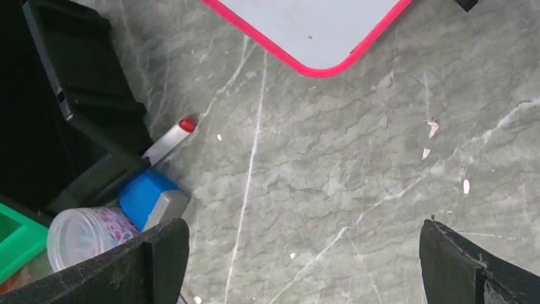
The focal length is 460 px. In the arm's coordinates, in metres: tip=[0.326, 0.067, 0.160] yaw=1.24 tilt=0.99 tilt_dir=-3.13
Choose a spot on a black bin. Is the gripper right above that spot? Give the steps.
Black bin: pixel (31, 22)
Spot straight below the gripper: (422, 211)
Offset right in the picture: about -0.270 m
Offset up in the picture: about 0.136 m
Picture right, in the arm's axes = (cos(yaw), sin(yaw)) = (cos(1.24), sin(1.24)) = (0.325, 0.946)
Picture up, in the arm's axes = (-sin(yaw), cos(yaw)) = (-0.946, 0.325)
Move = offset right * picture right + offset up * picture up = -0.270 * (0.325, 0.946) + 0.136 * (-0.946, 0.325) = (-0.216, -0.211) m
New position = tip + move = (0.326, 0.067) + (-0.216, -0.211) = (0.110, -0.144) m
Length of the move = sqrt((-0.216)^2 + (-0.211)^2) = 0.302 m
Lined up (within 0.02 m)? 0.302 >= 0.02, so no
